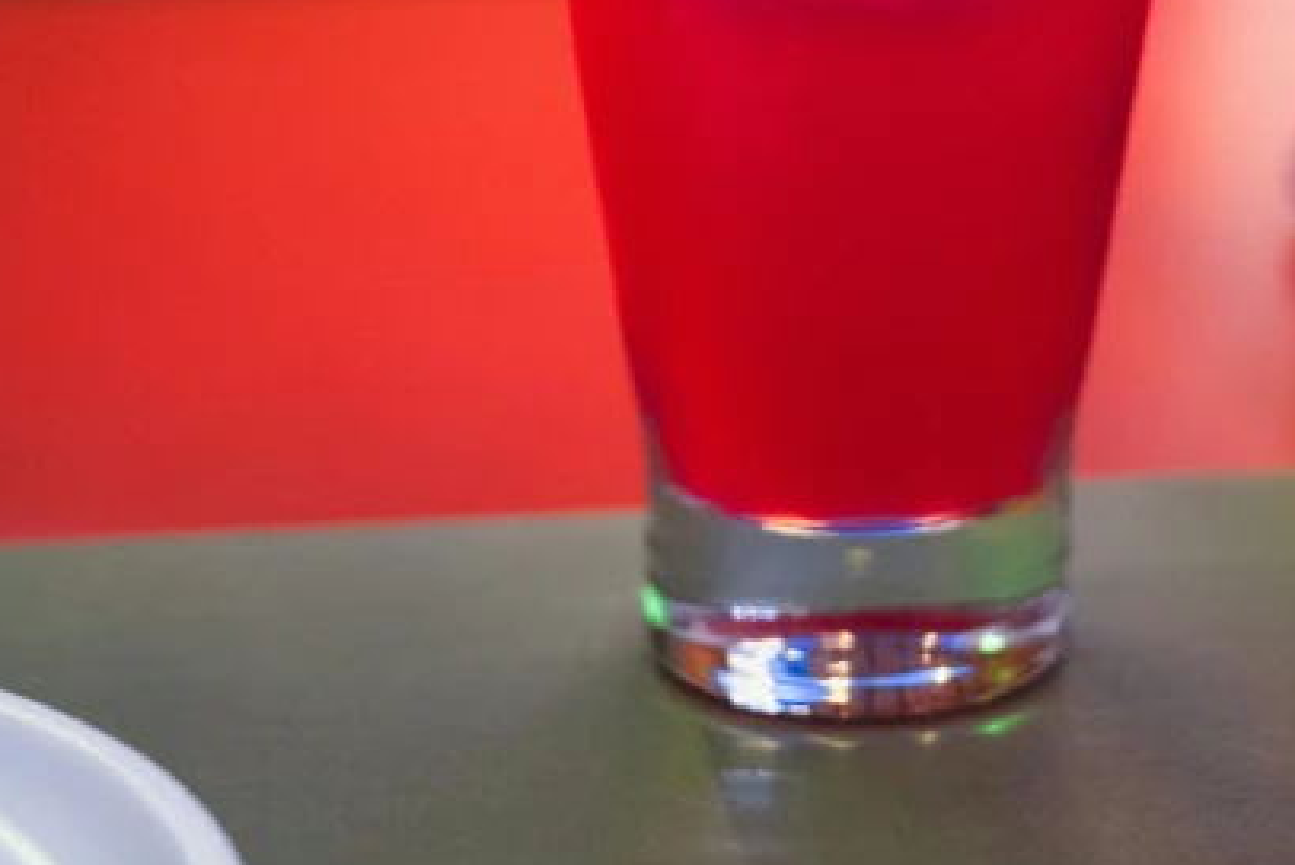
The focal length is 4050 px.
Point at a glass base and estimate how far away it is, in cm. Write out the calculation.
Pixel: (856, 608)
Opposite edges: (645, 608), (1066, 608)
Apparent span = 1066 - 645 = 421 px
Real span ~ 5.1 cm
Distance from the camera = focal length * real span / apparent span = 4050 * 5.1 / 421 = 49.1 cm
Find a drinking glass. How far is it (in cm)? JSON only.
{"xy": [856, 20], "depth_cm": 49.0}
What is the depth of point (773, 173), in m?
0.494
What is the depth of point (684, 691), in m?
0.494
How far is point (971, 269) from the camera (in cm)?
49.9
